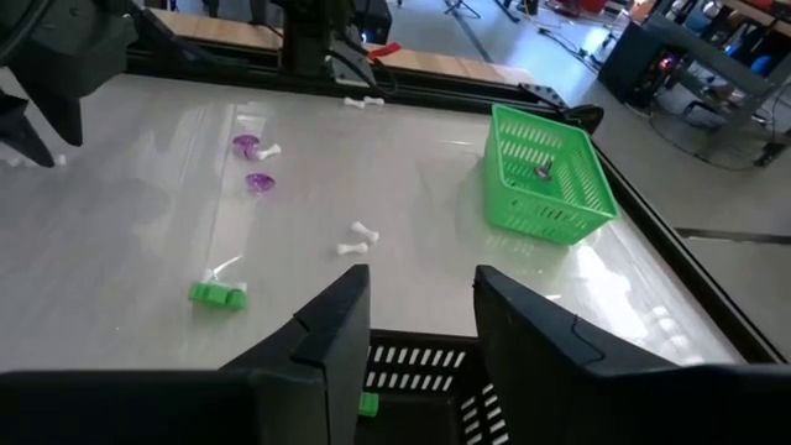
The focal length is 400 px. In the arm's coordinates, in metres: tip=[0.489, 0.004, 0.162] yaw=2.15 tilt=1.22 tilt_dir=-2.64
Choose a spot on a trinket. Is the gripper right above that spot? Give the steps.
Trinket: at (541, 172)
Going straight down, the gripper lands: below the picture
Error right in the picture ≈ 0.197 m
Error up in the picture ≈ 0.319 m
Picture right, in the arm's axes = (cos(yaw), sin(yaw)) = (cos(2.15), sin(2.15)) = (-0.547, 0.837)
Picture up, in the arm's axes = (-sin(yaw), cos(yaw)) = (-0.837, -0.547)
Move = error right · picture right + error up · picture up = 0.197 · (-0.547, 0.837) + 0.319 · (-0.837, -0.547) = (-0.375, -0.010) m
Goal = tip + move = (0.489, 0.004) + (-0.375, -0.010) = (0.114, -0.006) m
Distance to move = √((-0.375)² + (-0.010)²) = 0.375 m
Lined up (within 0.02 m)? 0.375 ≥ 0.02, so no
